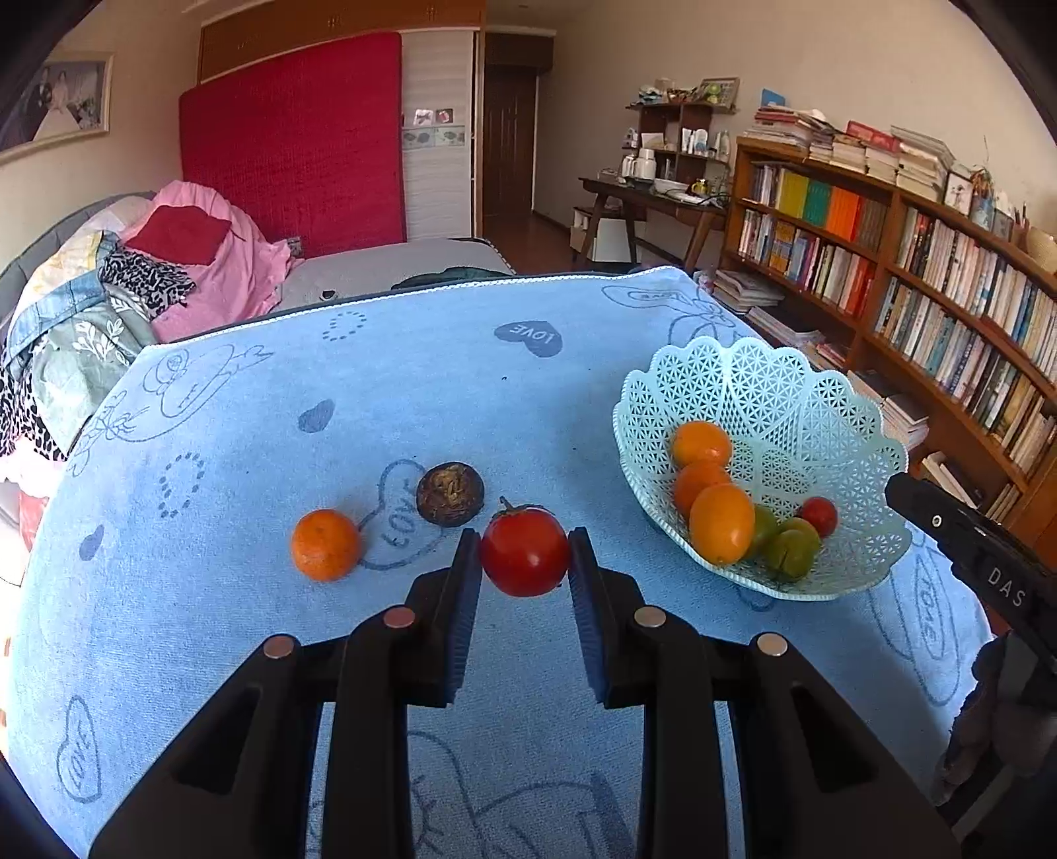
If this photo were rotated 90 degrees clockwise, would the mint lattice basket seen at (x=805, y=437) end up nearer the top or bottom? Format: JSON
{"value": "bottom"}
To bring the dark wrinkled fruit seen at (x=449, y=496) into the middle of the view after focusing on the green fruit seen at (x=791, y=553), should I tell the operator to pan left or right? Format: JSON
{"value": "left"}
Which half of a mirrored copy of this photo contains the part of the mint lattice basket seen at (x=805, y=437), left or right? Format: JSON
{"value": "left"}
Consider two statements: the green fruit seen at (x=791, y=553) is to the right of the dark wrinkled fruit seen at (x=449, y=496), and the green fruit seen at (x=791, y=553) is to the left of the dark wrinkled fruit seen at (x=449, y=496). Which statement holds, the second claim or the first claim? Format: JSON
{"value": "the first claim"}
